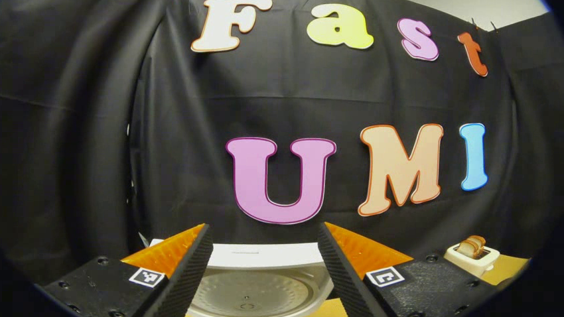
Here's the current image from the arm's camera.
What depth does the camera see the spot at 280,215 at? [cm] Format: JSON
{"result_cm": 60.7}
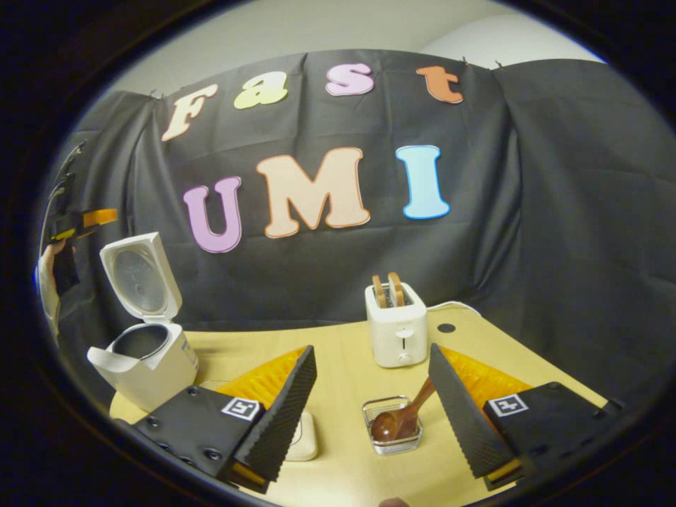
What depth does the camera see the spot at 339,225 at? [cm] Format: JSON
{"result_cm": 76.6}
